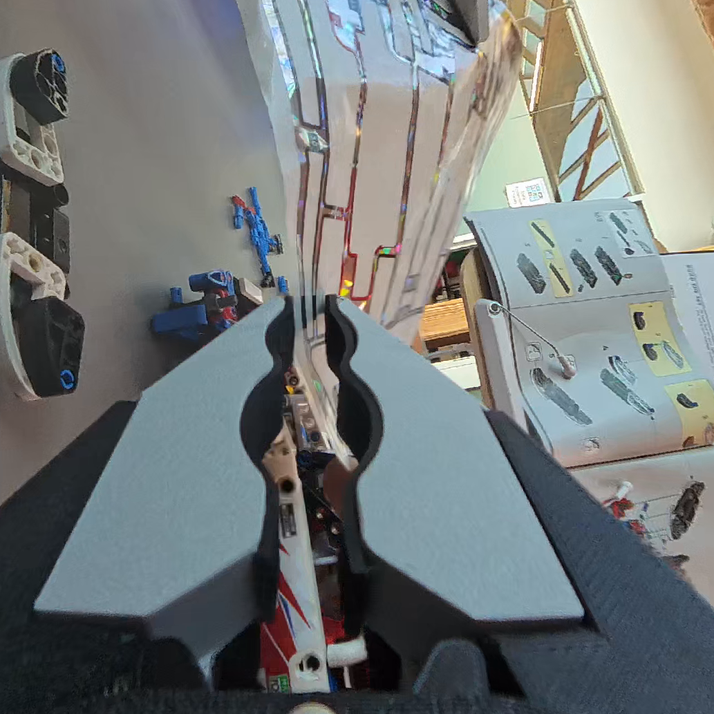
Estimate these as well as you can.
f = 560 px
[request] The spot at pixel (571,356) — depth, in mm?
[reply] 525 millimetres
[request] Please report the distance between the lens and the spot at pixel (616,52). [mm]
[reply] 4501 millimetres
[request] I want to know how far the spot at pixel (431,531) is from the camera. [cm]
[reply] 7.5 centimetres
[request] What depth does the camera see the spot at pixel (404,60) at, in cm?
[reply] 17.4 centimetres
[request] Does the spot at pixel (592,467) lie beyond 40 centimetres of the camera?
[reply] Yes
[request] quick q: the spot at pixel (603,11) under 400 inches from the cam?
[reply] Yes
